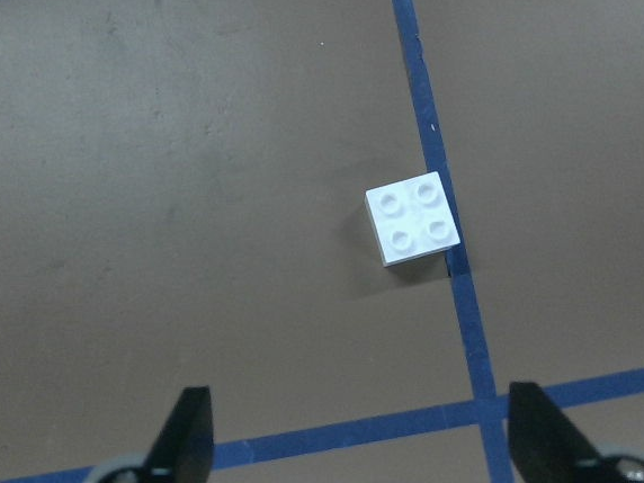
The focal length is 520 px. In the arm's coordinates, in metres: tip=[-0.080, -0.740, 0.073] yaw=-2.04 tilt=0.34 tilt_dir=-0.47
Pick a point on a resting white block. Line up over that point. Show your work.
Resting white block: at (410, 213)
Spot straight below the gripper: (347, 382)
Error right in the picture ≈ 0.027 m
Error up in the picture ≈ 0.069 m
Picture right, in the arm's axes = (cos(yaw), sin(yaw)) = (cos(-2.04), sin(-2.04)) = (-0.452, -0.892)
Picture up, in the arm's axes = (-sin(yaw), cos(yaw)) = (0.892, -0.452)
Move = error right × picture right + error up × picture up = 0.027 × (-0.452, -0.892) + 0.069 × (0.892, -0.452) = (0.049, -0.055) m
Goal = tip + move = (-0.080, -0.740) + (0.049, -0.055) = (-0.031, -0.795) m
Length of the move = √(0.049² + (-0.055)²) = 0.074 m
Lined up before the move (within 0.02 m)? 0.074 ≥ 0.02, so no
